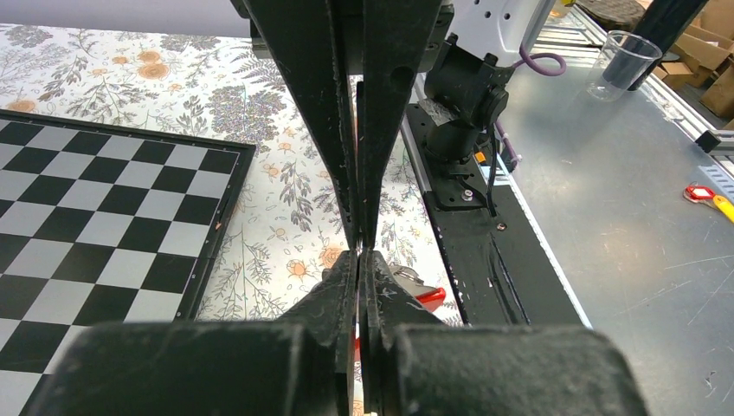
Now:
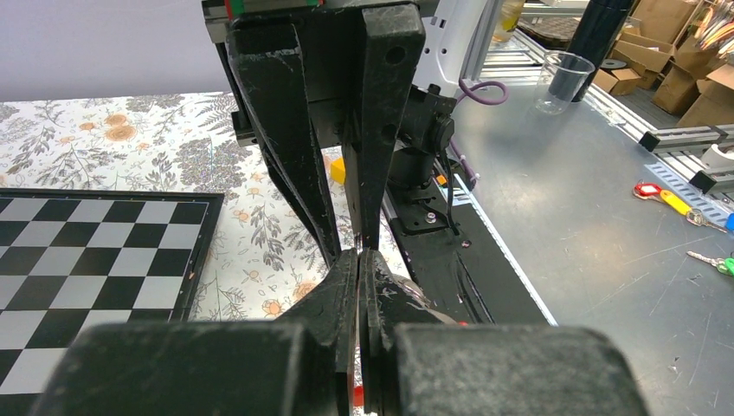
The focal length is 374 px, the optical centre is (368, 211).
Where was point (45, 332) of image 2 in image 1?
[70, 265]
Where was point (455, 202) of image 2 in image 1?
[495, 182]
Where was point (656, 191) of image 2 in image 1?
[709, 195]
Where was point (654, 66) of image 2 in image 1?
[710, 62]
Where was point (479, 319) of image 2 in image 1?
[508, 306]
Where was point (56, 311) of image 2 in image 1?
[82, 245]
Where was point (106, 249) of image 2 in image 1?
[134, 188]
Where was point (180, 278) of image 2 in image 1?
[206, 227]
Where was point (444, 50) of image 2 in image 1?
[507, 15]
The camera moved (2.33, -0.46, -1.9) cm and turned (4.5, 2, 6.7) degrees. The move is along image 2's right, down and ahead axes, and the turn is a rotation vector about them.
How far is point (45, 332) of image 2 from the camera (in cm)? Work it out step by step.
Match in image 1: (70, 265)
Lens distortion: small
Corrected for the turn = (70, 265) rotated by (-4.5, -2, -6.7) degrees = (53, 335)
Disparity in x = 53 − 45 = 8 px, too small to triangulate
Estimated depth ≈ 31.6 cm
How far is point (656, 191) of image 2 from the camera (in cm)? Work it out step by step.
Match in image 1: (709, 195)
Lens distortion: small
Corrected for the turn = (709, 195) rotated by (-4.5, -2, -6.7) degrees = (682, 187)
Disparity in x = 682 − 656 = 26 px
Pixels from centre = 682 − 368 = 314 px
Depth = (focal length × move right − pixels from centre × move ahead) ÷ disparity = (374 × 2.33 − 314 × (-1.9)) ÷ 26 = (871.42 − (-596.6)) ÷ 26 = 1468.02 ÷ 26 = 56.5 cm
